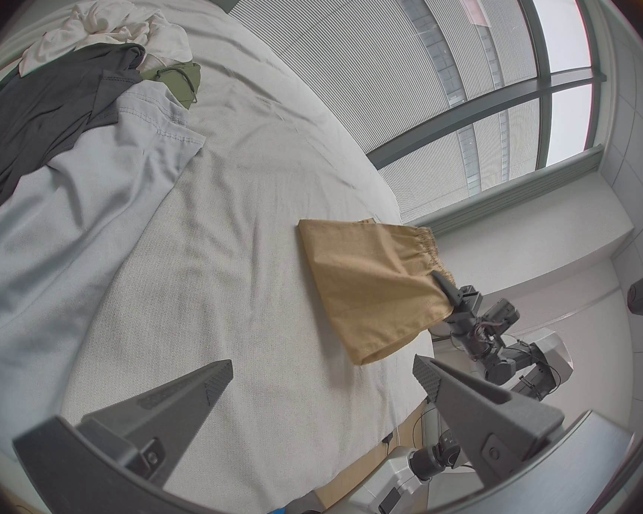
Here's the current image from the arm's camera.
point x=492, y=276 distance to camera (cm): 148.9
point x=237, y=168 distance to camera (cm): 27.4
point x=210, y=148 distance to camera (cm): 24.0
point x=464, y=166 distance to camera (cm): 133.4
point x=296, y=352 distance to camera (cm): 25.1
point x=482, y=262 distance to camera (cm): 158.2
